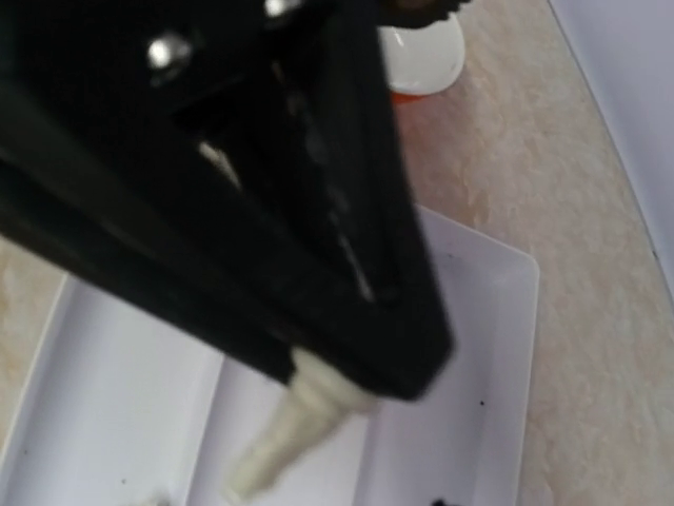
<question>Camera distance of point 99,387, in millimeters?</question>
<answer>246</answer>
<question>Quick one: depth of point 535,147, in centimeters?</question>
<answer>43.0</answer>
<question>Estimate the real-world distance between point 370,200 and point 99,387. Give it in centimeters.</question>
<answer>21.6</answer>
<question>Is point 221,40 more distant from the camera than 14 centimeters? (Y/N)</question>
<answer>N</answer>
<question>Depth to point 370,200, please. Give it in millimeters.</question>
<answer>82</answer>
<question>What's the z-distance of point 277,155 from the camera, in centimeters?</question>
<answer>10.6</answer>
